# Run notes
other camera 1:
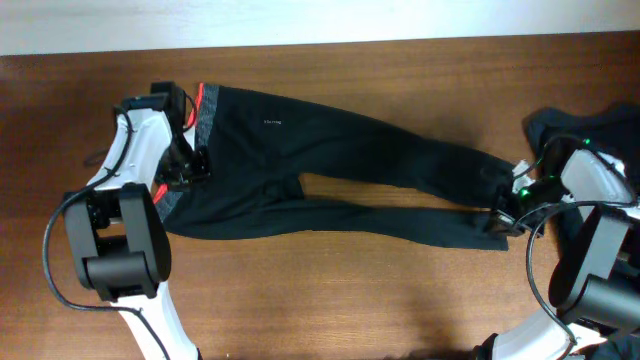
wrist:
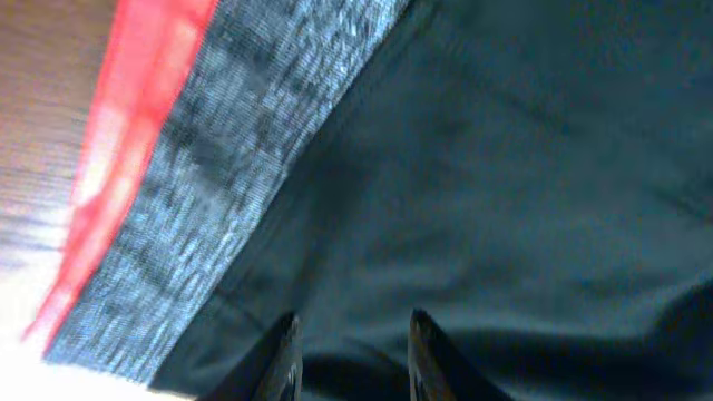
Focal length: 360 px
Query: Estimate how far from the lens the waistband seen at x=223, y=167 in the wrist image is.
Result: approx. 10.9 cm
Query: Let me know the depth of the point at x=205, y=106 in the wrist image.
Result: approx. 10.0 cm
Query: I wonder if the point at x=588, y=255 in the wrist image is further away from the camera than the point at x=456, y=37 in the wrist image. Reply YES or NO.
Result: YES
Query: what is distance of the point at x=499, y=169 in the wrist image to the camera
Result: approx. 11.4 cm
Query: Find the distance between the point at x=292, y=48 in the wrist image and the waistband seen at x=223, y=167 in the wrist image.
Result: approx. 4.1 cm
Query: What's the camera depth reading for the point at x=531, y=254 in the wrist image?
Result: approx. 13.0 cm
